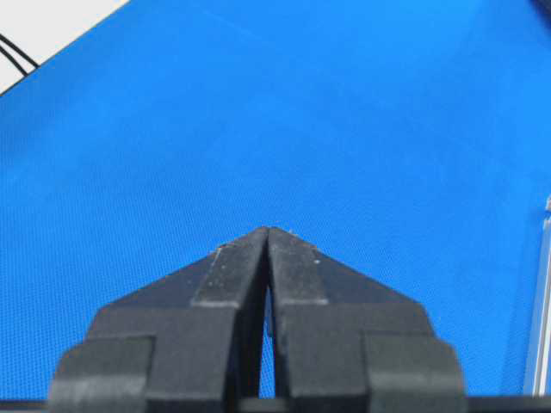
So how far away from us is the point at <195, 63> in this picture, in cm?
34.5

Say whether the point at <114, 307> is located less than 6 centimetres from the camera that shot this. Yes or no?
no

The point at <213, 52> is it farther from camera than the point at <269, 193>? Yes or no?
yes

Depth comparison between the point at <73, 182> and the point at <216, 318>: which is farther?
point at <73, 182>

